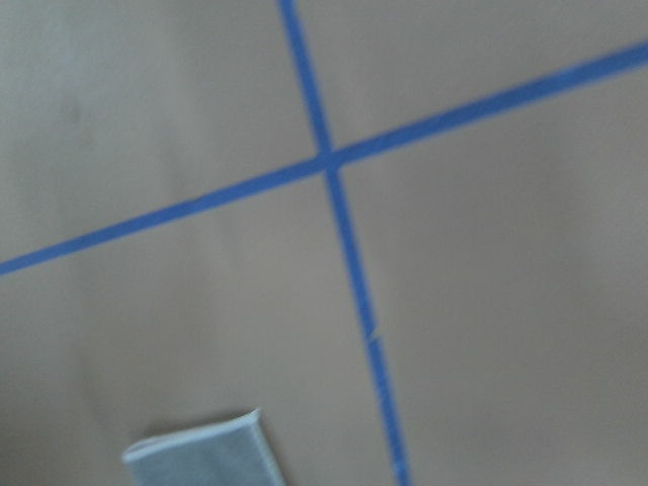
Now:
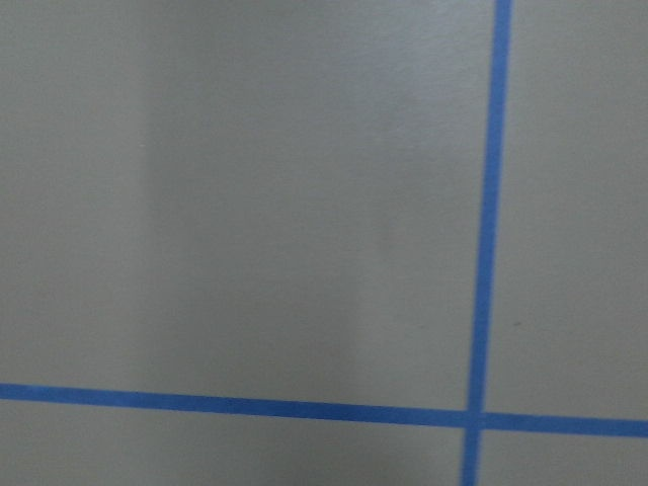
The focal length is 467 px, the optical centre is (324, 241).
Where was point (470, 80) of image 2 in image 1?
out of view
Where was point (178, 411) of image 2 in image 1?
out of view
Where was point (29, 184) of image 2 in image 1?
out of view
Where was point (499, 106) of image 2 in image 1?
out of view
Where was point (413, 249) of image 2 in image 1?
out of view
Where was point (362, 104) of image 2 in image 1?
out of view
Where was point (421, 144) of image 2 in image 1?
out of view
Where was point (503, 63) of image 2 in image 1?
out of view
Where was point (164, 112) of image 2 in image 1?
out of view
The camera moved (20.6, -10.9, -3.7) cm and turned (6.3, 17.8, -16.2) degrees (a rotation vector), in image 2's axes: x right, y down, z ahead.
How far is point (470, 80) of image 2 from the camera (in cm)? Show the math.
Match in image 1: out of view, so can't triangulate
Depth by eye ≈ 28.3 cm
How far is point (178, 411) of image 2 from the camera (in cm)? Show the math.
Match in image 1: out of view, so can't triangulate
Depth by eye ≈ 29.0 cm
